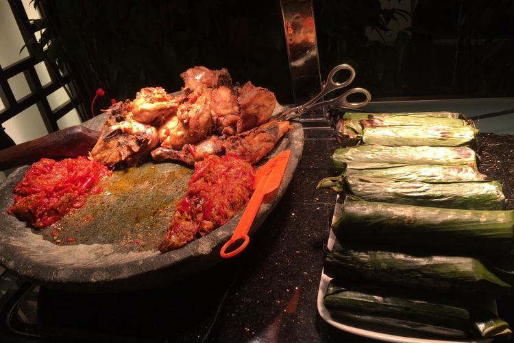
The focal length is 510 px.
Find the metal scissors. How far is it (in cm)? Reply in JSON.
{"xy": [327, 90], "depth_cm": 72.3}
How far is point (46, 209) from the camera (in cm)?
65.3
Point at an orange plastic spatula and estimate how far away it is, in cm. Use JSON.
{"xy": [251, 210], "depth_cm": 53.9}
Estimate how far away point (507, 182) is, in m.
0.631
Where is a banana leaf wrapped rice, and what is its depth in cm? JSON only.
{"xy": [427, 192], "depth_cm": 51.7}
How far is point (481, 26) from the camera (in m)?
0.856
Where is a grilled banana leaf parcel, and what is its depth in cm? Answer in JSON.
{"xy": [411, 174], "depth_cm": 54.8}
